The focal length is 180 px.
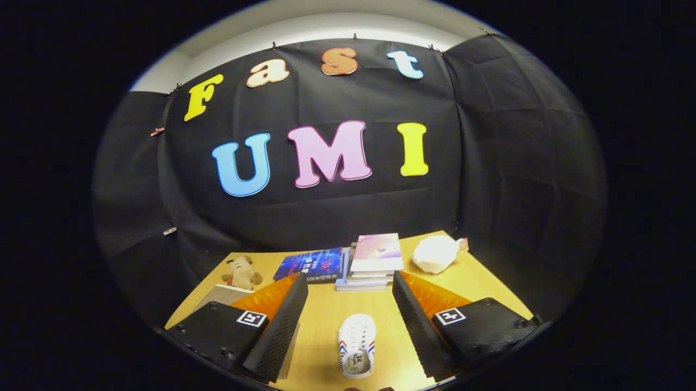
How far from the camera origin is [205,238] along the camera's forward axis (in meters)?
0.852

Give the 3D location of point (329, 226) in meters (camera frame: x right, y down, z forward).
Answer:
(-0.118, 0.138, 0.892)

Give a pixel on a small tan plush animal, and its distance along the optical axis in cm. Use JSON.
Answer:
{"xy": [241, 273], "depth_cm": 56.3}

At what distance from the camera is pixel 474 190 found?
835 mm

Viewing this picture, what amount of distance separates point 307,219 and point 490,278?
33.47 inches

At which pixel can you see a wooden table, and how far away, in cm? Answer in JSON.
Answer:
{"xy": [320, 325], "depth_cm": 37.7}

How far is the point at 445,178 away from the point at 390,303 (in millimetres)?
771

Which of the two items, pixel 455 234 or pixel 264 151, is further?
pixel 455 234

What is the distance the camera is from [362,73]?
67.3 cm

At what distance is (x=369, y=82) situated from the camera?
69.5 centimetres

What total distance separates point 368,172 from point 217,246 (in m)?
1.089

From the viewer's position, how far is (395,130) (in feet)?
2.578

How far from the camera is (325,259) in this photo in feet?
2.099

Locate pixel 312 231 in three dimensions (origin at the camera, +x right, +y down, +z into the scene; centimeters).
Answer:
(-20.3, 16.9, 89.3)

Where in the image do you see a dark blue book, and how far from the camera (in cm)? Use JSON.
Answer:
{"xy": [310, 264], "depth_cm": 62.5}

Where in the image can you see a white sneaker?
[356, 345]

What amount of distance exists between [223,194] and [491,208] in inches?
57.24

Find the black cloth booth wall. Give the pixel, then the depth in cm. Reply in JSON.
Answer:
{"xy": [489, 163], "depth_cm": 70.4}

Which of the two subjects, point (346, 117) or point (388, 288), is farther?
point (346, 117)

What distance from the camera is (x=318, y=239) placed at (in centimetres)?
90.7

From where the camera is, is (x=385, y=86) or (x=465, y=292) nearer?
(x=465, y=292)

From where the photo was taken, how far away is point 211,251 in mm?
882
